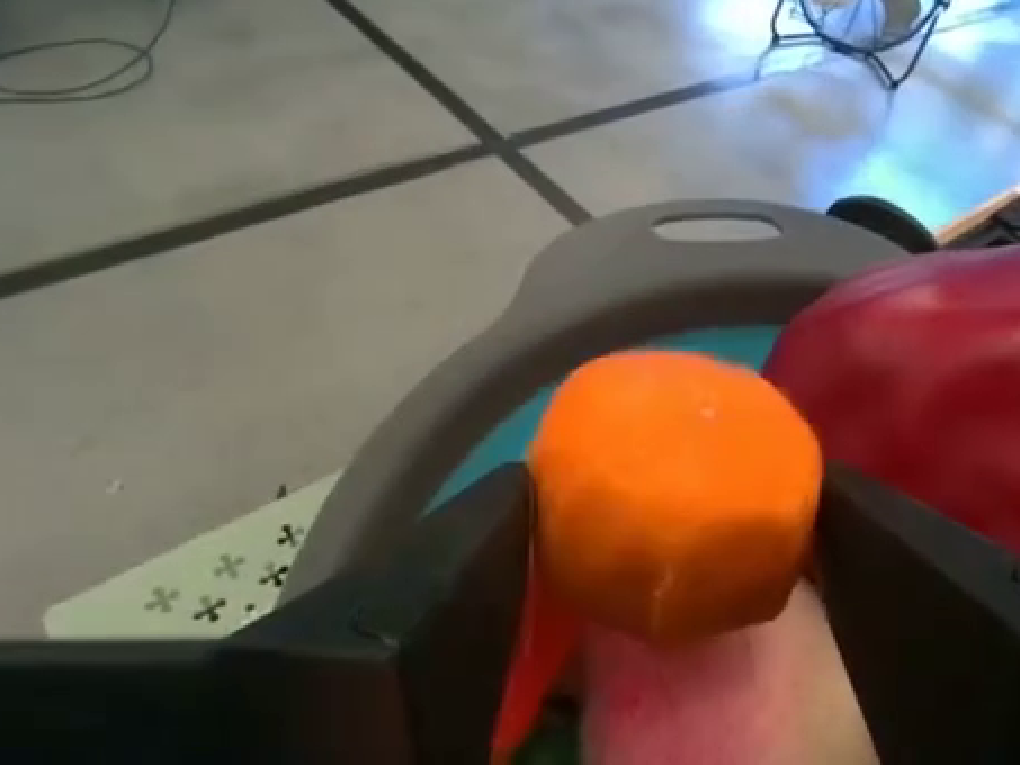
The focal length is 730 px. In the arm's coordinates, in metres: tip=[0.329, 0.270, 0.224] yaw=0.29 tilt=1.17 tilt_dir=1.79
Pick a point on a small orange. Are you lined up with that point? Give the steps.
Small orange: pixel (672, 448)
Going straight down, the gripper lands at: (682, 494)
Offset right in the picture ≈ -0.005 m
Offset up in the picture ≈ -0.007 m, after correcting for the viewing angle (in raw pixels, the point is above the landing spot)
Picture right, in the arm's axes = (cos(yaw), sin(yaw)) = (cos(0.29), sin(0.29)) = (0.958, 0.286)
Picture up, in the arm's axes = (-sin(yaw), cos(yaw)) = (-0.286, 0.958)
Move = offset right × picture right + offset up × picture up = -0.005 × (0.958, 0.286) + (-0.007) × (-0.286, 0.958) = (-0.003, -0.008) m
Target = tip + move = (0.329, 0.270) + (-0.003, -0.008) = (0.326, 0.262) m
Length of the move = √((-0.003)² + (-0.008)²) = 0.009 m
Lined up (within 0.02 m)? 0.009 < 0.02, so yes
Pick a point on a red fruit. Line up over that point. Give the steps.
Red fruit: pixel (982, 367)
Going straight down, the gripper lands at: (682, 494)
Offset right in the picture ≈ 0.048 m
Offset up in the picture ≈ 0.019 m
Picture right, in the arm's axes = (cos(yaw), sin(yaw)) = (cos(0.29), sin(0.29)) = (0.958, 0.286)
Picture up, in the arm's axes = (-sin(yaw), cos(yaw)) = (-0.286, 0.958)
Move = offset right × picture right + offset up × picture up = 0.048 × (0.958, 0.286) + 0.019 × (-0.286, 0.958) = (0.041, 0.032) m
Target = tip + move = (0.329, 0.270) + (0.041, 0.032) = (0.370, 0.302) m
Length of the move = √(0.041² + 0.032²) = 0.052 m
Already lined up (within 0.02 m)? 0.052 ≥ 0.02, so no
